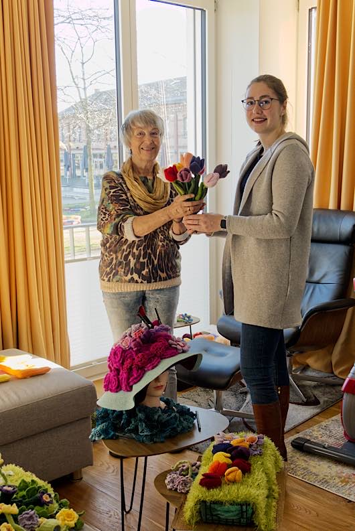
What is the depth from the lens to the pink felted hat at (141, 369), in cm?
189.6
